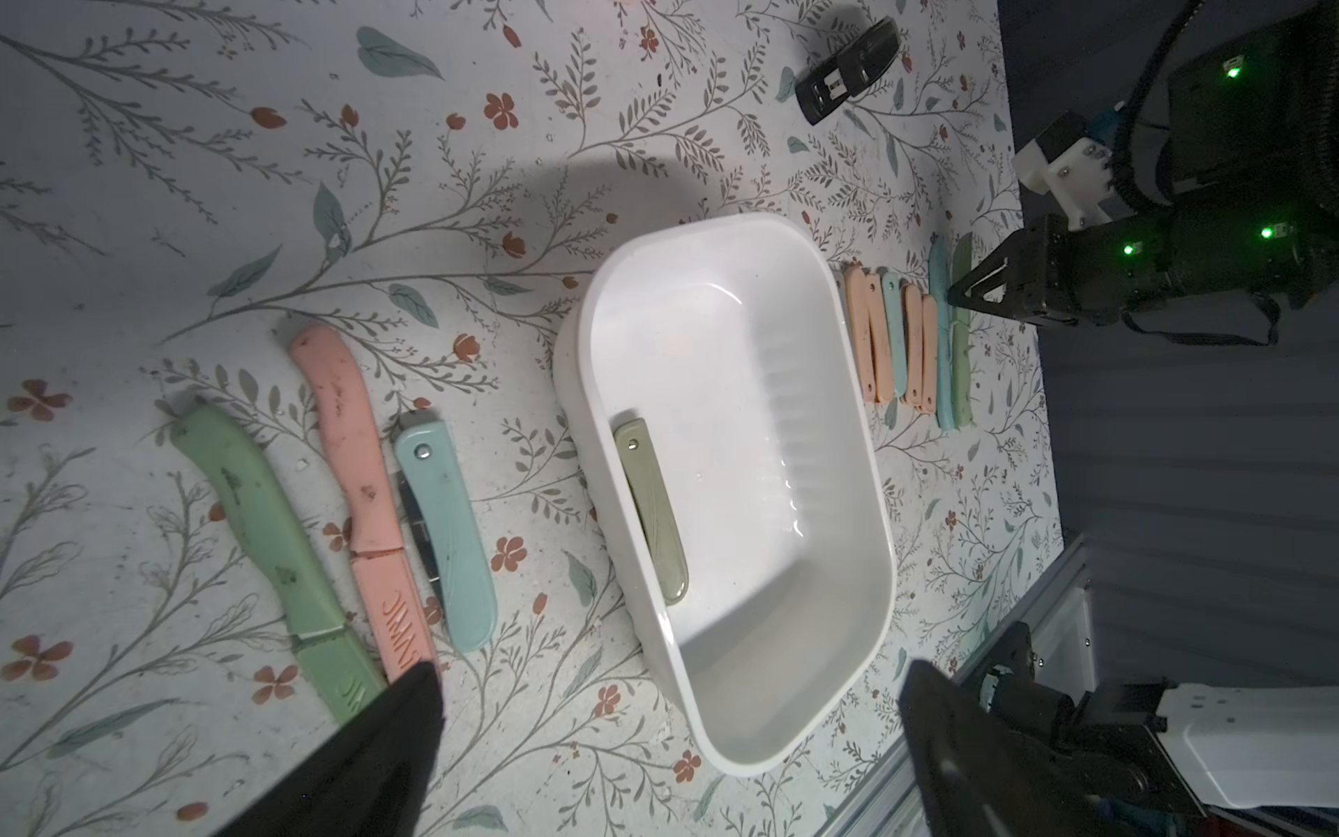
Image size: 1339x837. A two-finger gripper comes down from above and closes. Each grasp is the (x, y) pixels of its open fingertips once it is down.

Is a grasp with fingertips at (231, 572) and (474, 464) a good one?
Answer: Yes

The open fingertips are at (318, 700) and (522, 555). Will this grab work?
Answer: No

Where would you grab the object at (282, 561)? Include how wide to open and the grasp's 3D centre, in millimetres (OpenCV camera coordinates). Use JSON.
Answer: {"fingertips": [[233, 578], [476, 463]], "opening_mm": 90, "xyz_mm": [-123, 37, 192]}

